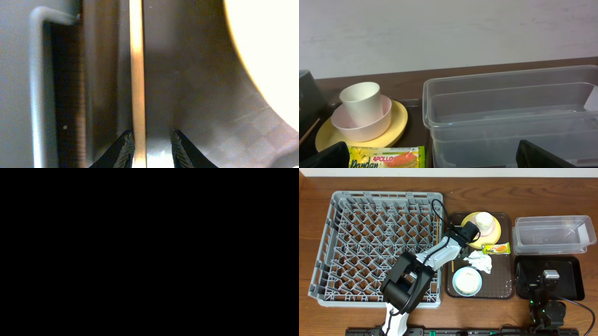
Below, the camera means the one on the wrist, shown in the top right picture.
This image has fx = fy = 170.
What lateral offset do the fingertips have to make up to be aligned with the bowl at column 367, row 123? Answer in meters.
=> 0.118m to the left
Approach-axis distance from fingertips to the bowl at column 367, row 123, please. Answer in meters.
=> 0.199m
